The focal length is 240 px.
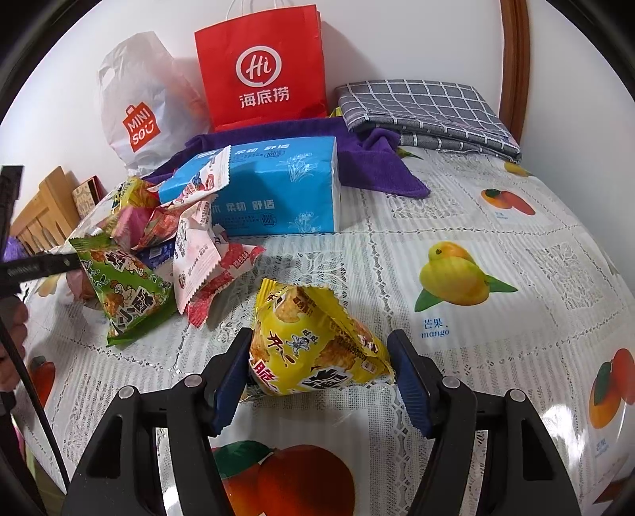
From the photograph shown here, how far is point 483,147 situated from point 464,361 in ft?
1.277

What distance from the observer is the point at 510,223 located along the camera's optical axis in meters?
0.191

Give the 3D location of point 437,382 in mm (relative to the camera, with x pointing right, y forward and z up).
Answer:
(39, 71, -38)

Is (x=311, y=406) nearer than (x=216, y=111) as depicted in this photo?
Yes

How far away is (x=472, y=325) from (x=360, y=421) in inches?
3.30

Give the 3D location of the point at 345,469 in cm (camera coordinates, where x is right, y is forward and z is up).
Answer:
(1.0, 7.9, -8.6)

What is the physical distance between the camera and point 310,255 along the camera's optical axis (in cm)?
17.6

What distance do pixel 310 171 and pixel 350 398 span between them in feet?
0.463

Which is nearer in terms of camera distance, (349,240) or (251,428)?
(251,428)

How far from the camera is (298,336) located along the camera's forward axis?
8.2cm

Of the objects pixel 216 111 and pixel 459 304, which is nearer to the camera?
pixel 459 304

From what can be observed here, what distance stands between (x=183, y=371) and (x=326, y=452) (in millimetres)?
88

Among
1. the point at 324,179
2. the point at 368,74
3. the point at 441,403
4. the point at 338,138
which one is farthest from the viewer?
the point at 368,74

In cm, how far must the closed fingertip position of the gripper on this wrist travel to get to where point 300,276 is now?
4.9

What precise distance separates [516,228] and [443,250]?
0.107 m

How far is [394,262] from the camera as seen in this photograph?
0.165 m

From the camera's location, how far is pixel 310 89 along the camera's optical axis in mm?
346

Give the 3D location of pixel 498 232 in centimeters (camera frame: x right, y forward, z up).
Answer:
(16.2, 18.1, 3.4)

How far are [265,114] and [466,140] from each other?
0.359 metres

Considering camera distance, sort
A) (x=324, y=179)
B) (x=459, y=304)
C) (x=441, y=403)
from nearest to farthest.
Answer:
(x=441, y=403) < (x=459, y=304) < (x=324, y=179)

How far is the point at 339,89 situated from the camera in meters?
0.410

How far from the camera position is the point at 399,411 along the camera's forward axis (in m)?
0.096

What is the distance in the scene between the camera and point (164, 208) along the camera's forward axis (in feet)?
0.553

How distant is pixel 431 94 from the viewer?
1.251 feet

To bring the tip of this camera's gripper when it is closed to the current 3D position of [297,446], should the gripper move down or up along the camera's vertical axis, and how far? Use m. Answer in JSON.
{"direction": "down", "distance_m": 0.042}

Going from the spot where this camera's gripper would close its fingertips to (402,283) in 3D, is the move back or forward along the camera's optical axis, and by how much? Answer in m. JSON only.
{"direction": "forward", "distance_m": 0.021}

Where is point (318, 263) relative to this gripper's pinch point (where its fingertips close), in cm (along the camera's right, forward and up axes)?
(-0.4, 4.0, 4.1)
